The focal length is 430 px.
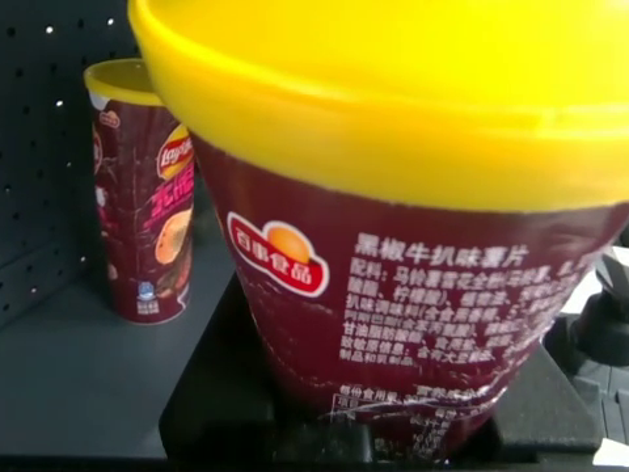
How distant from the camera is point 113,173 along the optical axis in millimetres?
279

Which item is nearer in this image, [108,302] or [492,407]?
[492,407]

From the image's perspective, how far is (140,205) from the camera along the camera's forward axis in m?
0.293

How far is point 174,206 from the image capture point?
1.054ft

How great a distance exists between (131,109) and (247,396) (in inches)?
9.22

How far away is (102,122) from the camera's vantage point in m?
0.263

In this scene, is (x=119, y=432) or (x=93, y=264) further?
(x=93, y=264)

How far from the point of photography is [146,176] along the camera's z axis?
0.284m

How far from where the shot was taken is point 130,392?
1.042 feet

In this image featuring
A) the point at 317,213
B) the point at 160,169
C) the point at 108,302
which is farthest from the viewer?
the point at 108,302

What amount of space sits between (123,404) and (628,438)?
1.509ft

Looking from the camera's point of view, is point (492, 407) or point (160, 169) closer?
point (492, 407)

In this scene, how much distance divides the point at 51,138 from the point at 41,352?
15.8cm

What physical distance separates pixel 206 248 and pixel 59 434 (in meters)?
0.231

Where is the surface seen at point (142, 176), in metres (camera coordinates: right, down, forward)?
(-0.113, -0.039, 0.282)

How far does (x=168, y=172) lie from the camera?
29.5 cm

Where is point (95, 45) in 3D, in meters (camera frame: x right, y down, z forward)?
(-0.157, -0.136, 0.308)

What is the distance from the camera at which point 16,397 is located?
11.48 inches

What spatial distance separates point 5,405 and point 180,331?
0.425 ft

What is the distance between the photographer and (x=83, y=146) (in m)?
0.335

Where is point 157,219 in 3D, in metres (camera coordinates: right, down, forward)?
(-0.112, -0.012, 0.309)

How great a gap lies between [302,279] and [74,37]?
1.056ft

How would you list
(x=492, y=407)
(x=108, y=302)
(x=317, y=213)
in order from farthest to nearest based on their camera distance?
(x=108, y=302), (x=492, y=407), (x=317, y=213)
